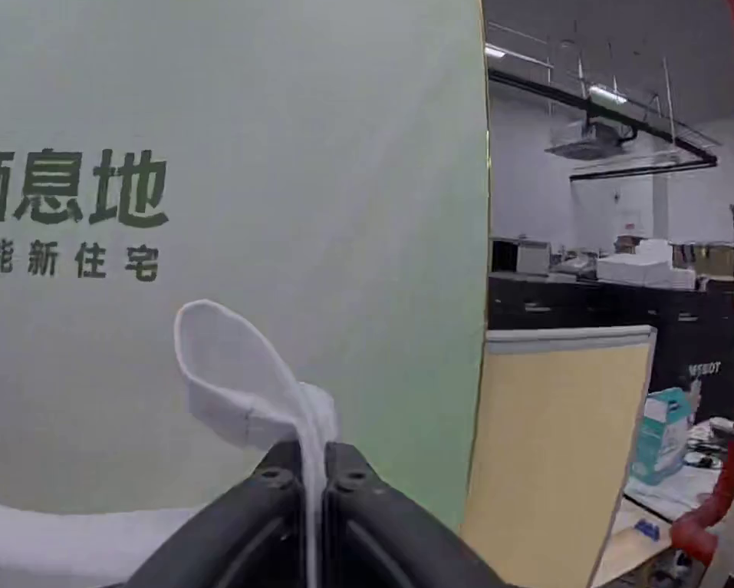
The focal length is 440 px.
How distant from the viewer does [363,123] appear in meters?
0.560

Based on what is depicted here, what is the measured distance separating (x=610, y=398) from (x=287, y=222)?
694mm

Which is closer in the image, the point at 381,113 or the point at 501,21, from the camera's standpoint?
the point at 381,113

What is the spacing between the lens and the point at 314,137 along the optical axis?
0.541 m

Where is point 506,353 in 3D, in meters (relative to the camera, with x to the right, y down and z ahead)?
(0.224, 0.096, 0.675)

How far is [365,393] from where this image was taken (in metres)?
0.570

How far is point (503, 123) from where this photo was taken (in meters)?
5.664

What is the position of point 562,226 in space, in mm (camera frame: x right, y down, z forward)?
(2911, -959, 6021)

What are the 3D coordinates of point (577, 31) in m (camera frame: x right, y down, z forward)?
(2.808, -3.262, 4.526)

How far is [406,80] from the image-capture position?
1.885 ft

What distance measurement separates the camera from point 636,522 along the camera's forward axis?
3.854 ft

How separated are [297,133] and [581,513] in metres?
0.895

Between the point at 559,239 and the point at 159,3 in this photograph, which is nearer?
the point at 159,3

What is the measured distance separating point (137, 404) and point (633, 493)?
166.3 cm

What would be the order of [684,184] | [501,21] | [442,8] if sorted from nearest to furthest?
[442,8]
[501,21]
[684,184]

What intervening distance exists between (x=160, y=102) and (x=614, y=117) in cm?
667.3

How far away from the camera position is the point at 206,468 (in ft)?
1.678

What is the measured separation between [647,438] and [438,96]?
150.5 centimetres

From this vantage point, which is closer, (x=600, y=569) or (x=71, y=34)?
(x=71, y=34)

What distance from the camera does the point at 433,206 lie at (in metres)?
0.590

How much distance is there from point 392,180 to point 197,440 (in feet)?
1.402

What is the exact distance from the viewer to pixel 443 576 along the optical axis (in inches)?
2.40

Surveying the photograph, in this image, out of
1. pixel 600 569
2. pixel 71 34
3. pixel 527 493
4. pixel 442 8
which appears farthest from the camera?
pixel 600 569
